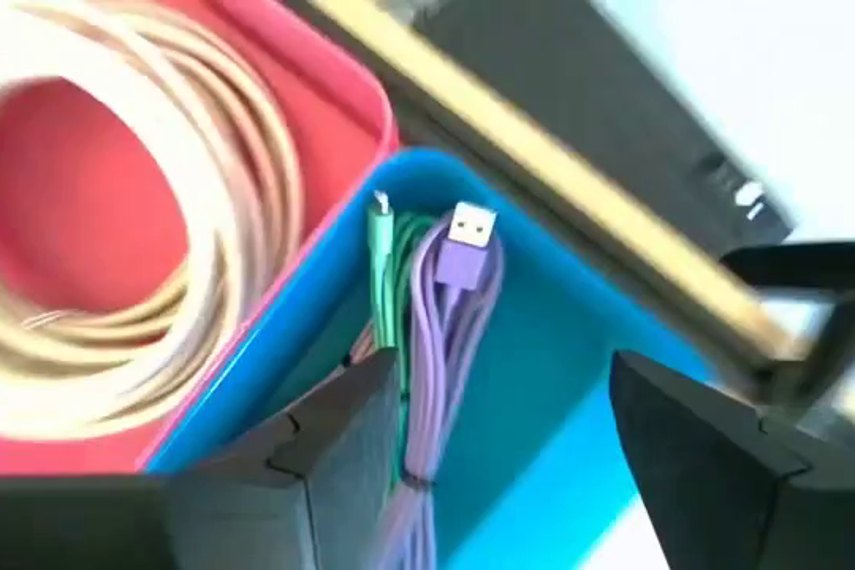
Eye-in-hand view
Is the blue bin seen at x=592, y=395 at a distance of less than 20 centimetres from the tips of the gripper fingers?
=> yes
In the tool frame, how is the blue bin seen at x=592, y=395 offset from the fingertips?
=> right 4.5 centimetres / down 6.6 centimetres / forward 9.3 centimetres
